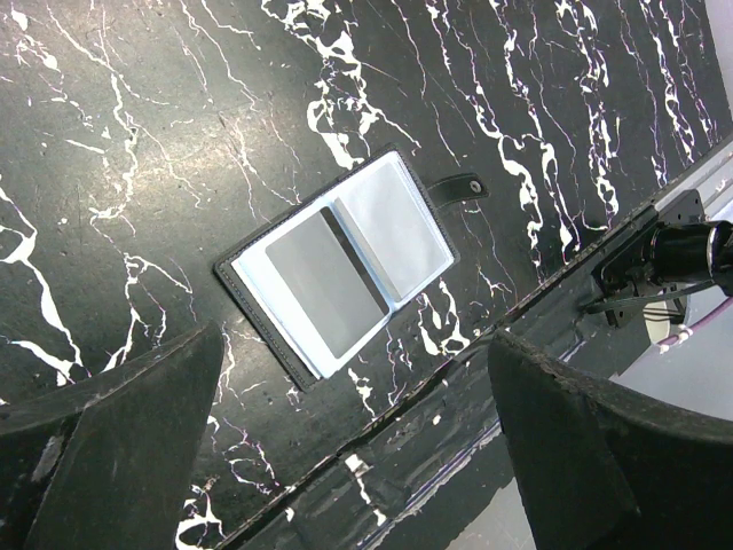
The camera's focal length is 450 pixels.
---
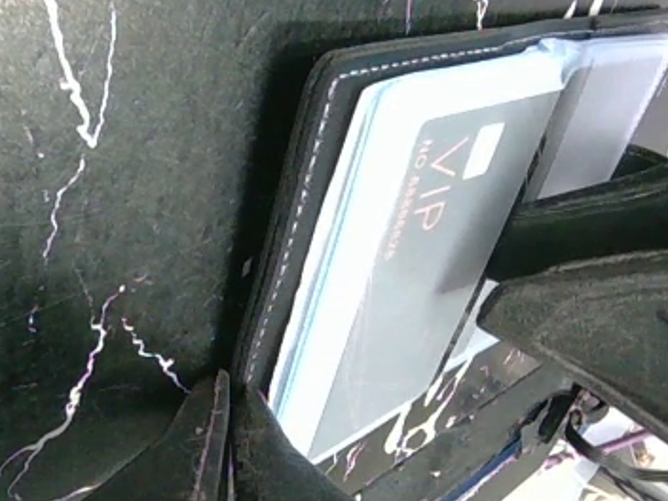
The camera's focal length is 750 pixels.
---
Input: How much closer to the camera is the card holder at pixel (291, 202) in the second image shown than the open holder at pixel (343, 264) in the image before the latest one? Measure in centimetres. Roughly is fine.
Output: 18 centimeters
